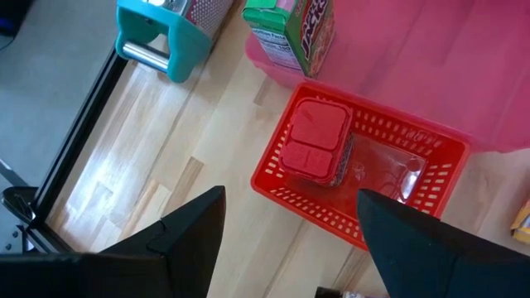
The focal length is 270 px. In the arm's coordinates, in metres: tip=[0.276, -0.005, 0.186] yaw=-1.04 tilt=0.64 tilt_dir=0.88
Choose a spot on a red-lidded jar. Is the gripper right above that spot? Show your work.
Red-lidded jar: pixel (319, 140)
Where the gripper would land: (319, 210)
Error right in the picture ≈ 0.006 m
Error up in the picture ≈ 0.052 m
Picture right, in the arm's axes = (cos(yaw), sin(yaw)) = (cos(-1.04), sin(-1.04)) = (0.506, -0.862)
Picture up, in the arm's axes = (-sin(yaw), cos(yaw)) = (0.862, 0.506)
Move = error right × picture right + error up × picture up = 0.006 × (0.506, -0.862) + 0.052 × (0.862, 0.506) = (0.048, 0.021) m
New position = tip + move = (0.276, -0.005) + (0.048, 0.021) = (0.324, 0.016) m
Distance to move = √(0.048² + 0.021²) = 0.052 m
Lined up (within 0.02 m)? 0.052 ≥ 0.02, so no
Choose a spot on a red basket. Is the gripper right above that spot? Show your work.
Red basket: pixel (325, 205)
Where the gripper would land: (319, 210)
Error right in the picture ≈ 0.004 m
Error up in the picture ≈ 0.006 m
Picture right, in the arm's axes = (cos(yaw), sin(yaw)) = (cos(-1.04), sin(-1.04)) = (0.506, -0.862)
Picture up, in the arm's axes = (-sin(yaw), cos(yaw)) = (0.862, 0.506)
Move = error right × picture right + error up × picture up = 0.004 × (0.506, -0.862) + 0.006 × (0.862, 0.506) = (0.007, 0.000) m
New position = tip + move = (0.276, -0.005) + (0.007, 0.000) = (0.283, -0.005) m
Distance to move = √(0.007² + 0.000²) = 0.007 m
Lined up (within 0.02 m)? 0.007 < 0.02, so yes
